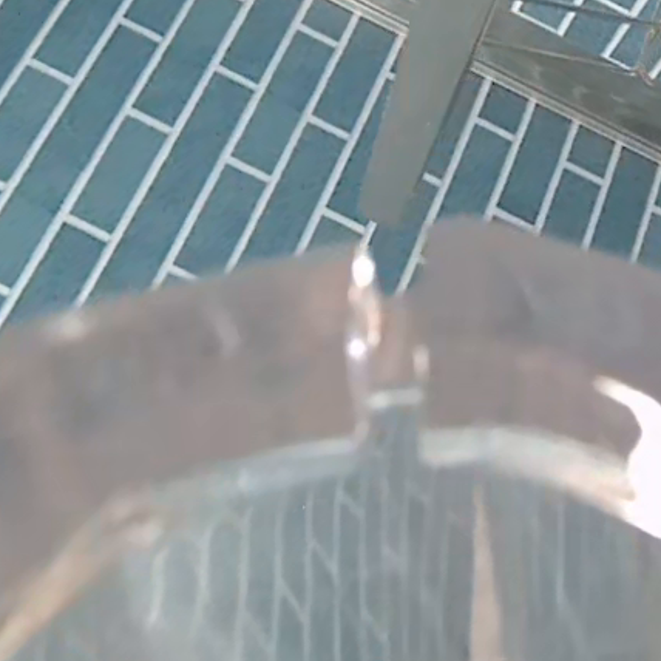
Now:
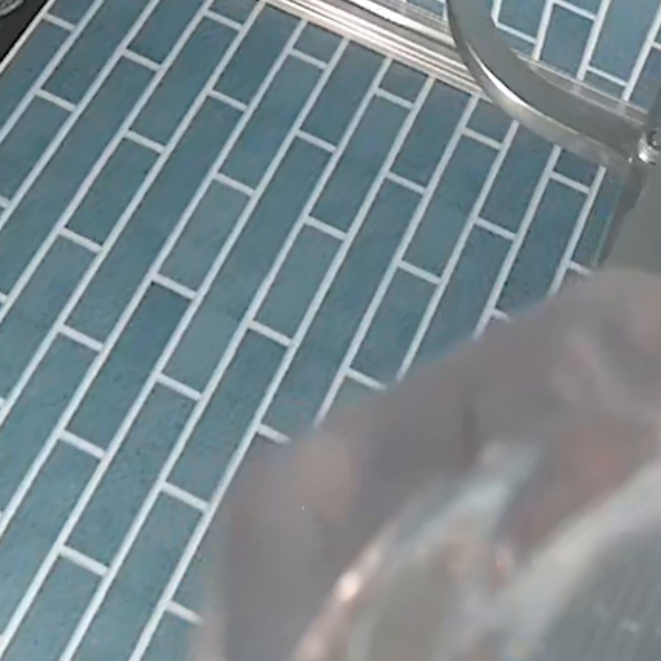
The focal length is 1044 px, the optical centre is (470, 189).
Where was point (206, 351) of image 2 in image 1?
[15, 245]
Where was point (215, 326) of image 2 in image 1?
[26, 219]
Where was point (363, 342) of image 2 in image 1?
[188, 238]
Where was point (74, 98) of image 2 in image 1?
out of view
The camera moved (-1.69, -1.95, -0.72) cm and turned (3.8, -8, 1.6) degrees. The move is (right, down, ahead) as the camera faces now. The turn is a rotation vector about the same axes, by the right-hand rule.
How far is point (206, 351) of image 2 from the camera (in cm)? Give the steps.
In image 1: (15, 245)
Lens distortion: small, but non-square pixels can throw off triangulation
Depth by eye ≈ 77.8 cm
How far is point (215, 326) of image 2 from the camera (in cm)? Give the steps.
In image 1: (26, 219)
Lens distortion: small, but non-square pixels can throw off triangulation
Depth by eye ≈ 78.8 cm
